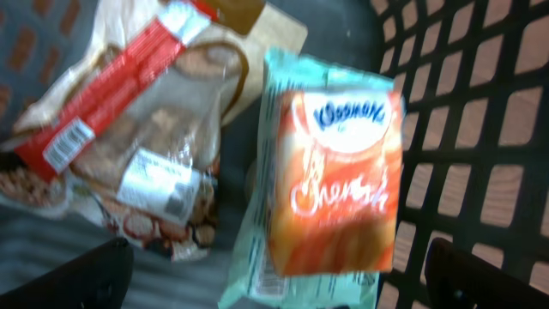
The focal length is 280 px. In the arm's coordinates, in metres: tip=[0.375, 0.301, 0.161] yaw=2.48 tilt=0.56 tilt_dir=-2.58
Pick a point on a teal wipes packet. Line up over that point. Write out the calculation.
Teal wipes packet: pixel (294, 72)
Going straight down, the gripper lands at: (260, 236)
Gap right in the picture ≈ 0.017 m
Gap up in the picture ≈ 0.078 m
Picture right, in the arm's axes = (cos(yaw), sin(yaw)) = (cos(2.48), sin(2.48)) = (-0.789, 0.614)
Picture up, in the arm's axes = (-sin(yaw), cos(yaw)) = (-0.614, -0.789)
Move = gap right · picture right + gap up · picture up = 0.017 · (-0.789, 0.614) + 0.078 · (-0.614, -0.789) = (-0.061, -0.051) m
New position = tip + move = (0.375, 0.301) + (-0.061, -0.051) = (0.314, 0.250) m
Distance to move = √((-0.061)² + (-0.051)²) = 0.080 m
Lined up before the move (within 0.02 m)? 0.080 ≥ 0.02, so no
